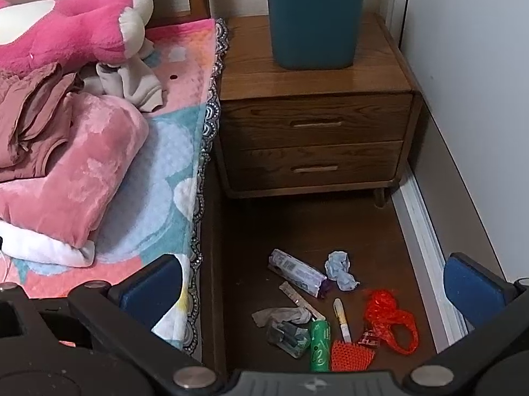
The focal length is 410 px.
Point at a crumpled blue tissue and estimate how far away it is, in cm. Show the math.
Location: (340, 270)
Edges: (332, 252), (347, 291)
Size in pixels = √((347 - 332)² + (291 - 252)²) = 42 px
Physical size ≈ 11.2 cm
Depth = focal length × physical size / size in pixels = 410 × 11.2 / 42 = 109.3 cm
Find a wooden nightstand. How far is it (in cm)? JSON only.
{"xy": [319, 93], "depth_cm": 86.1}
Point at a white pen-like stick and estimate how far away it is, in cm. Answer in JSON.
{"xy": [341, 320], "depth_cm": 96.1}
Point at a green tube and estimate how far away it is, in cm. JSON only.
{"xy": [320, 344], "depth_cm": 90.4}
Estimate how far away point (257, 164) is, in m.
0.987
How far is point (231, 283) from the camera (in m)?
1.011
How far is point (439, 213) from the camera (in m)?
0.984
